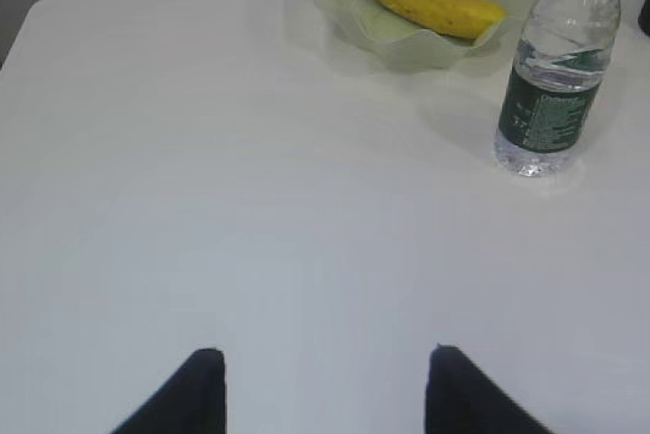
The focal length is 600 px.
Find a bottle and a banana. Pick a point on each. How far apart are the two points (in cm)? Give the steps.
Bottle: pixel (562, 58), depth ≈ 38.5 cm
Banana: pixel (453, 14), depth ≈ 55.3 cm
Difference in the image plane ≈ 9.4 cm
Depth difference = 55.3 - 38.5 = 16.8 cm
Straight-line distance = √(difference in the image plane² + depth difference²) = √(9.4² + 16.8²) = 19.3 cm
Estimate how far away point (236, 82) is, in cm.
55.1
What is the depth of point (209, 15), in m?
0.620
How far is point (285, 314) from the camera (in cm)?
39.5
